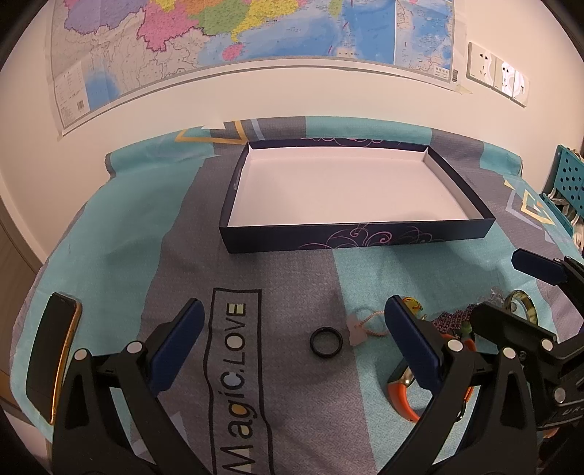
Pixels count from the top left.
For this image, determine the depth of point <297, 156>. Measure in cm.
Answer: 32.0 cm
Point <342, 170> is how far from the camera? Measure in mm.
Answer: 293 mm
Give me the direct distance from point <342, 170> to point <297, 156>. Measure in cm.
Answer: 7.3 cm
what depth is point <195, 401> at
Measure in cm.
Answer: 10.7 cm
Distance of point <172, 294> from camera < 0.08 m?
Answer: no
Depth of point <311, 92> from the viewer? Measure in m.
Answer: 0.327 m
